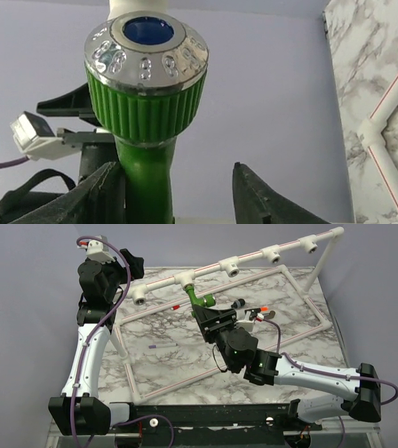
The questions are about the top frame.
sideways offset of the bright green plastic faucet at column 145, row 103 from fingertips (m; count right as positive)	-0.008
